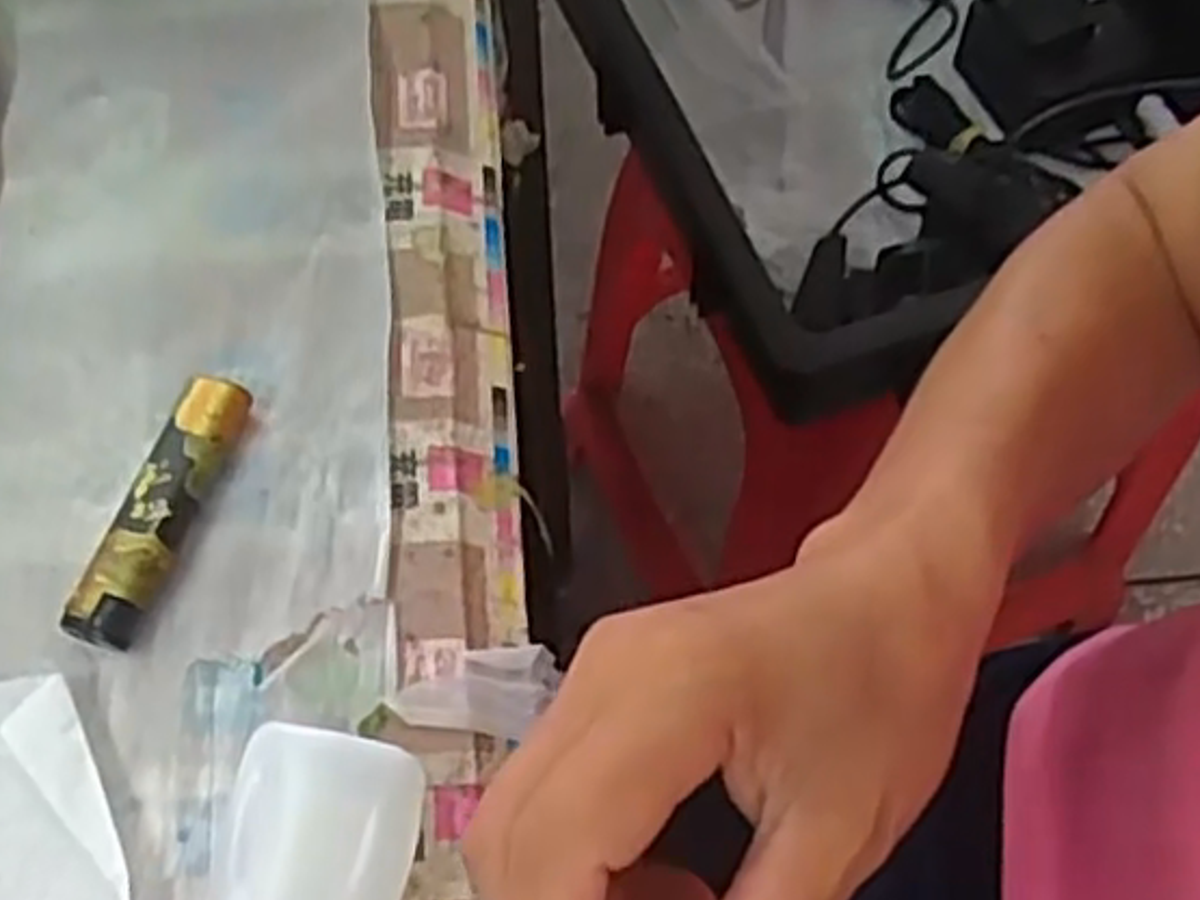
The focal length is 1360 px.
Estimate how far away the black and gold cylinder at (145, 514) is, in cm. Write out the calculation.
Edges: (232, 380), (87, 645)
Real span ≈ 8.2 cm
Apparent span = √((232 - 87)² + (645 - 380)²) = 302 px
Distance = focal length · real span / apparent span = 1360 · 8.2 / 302 = 36.9 cm
